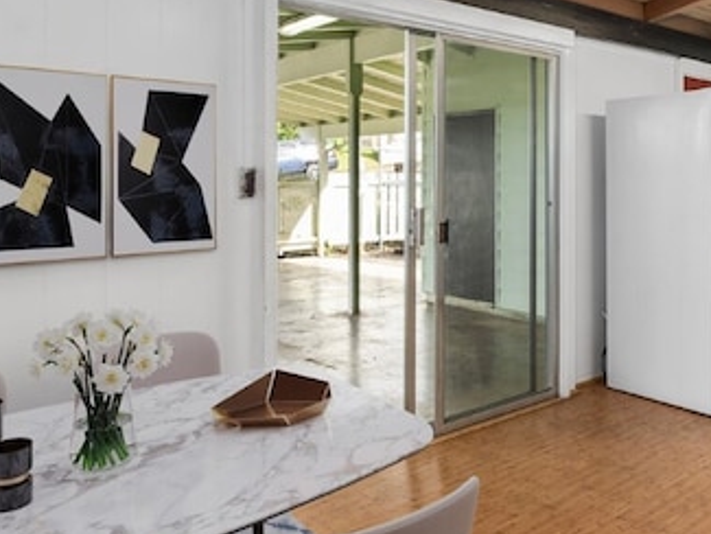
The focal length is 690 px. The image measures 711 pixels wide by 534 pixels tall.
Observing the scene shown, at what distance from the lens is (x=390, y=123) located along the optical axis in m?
10.8

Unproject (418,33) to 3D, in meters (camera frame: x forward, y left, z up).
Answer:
(3.56, -0.34, 1.23)

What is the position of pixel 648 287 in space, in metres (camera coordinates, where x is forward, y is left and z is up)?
(4.03, -1.81, -0.13)

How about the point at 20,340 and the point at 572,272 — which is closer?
the point at 20,340

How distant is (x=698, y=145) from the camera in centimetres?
366

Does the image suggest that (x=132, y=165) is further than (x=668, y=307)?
No

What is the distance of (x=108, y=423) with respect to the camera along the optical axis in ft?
5.28

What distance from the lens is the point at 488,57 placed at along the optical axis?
12.6 feet

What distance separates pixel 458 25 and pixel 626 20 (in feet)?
5.15

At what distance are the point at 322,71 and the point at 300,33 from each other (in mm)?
693

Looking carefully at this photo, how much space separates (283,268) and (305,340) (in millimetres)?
5158

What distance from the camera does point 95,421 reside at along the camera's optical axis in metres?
1.60

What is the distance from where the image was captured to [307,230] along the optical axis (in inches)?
515

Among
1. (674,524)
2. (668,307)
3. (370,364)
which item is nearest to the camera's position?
(674,524)

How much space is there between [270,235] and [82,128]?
84 cm

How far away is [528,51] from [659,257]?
4.81 feet

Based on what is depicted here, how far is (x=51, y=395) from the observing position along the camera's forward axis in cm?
274

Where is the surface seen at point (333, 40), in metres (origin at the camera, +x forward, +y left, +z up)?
(7.42, 0.21, 2.46)

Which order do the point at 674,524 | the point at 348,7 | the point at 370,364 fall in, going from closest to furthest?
the point at 674,524
the point at 348,7
the point at 370,364

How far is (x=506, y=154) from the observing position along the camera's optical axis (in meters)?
3.99

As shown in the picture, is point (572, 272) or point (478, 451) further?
point (572, 272)

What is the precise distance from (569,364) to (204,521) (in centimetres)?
330

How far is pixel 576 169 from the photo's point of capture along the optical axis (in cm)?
423
